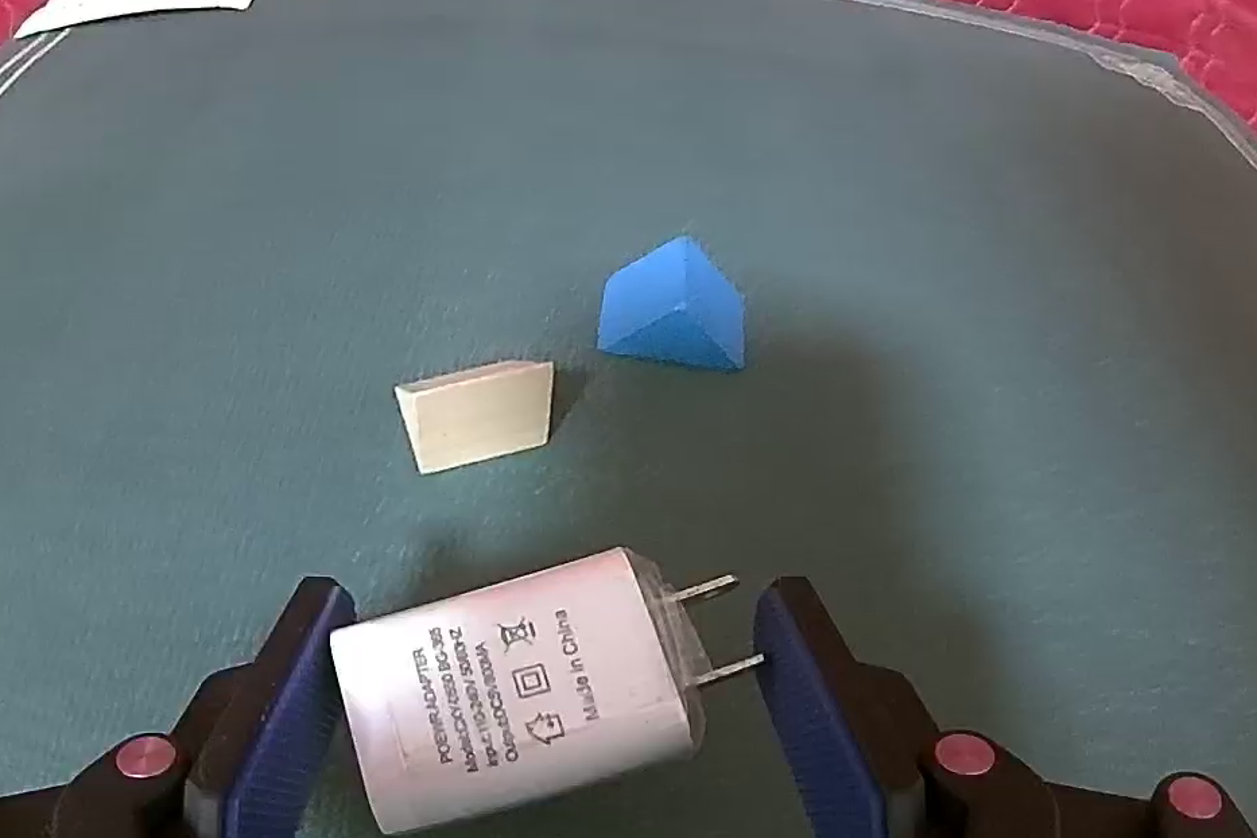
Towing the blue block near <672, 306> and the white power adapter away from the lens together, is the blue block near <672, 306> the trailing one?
no
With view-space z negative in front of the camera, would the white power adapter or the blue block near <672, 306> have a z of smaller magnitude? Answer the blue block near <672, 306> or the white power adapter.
the white power adapter
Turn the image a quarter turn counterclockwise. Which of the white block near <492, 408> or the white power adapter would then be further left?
the white block
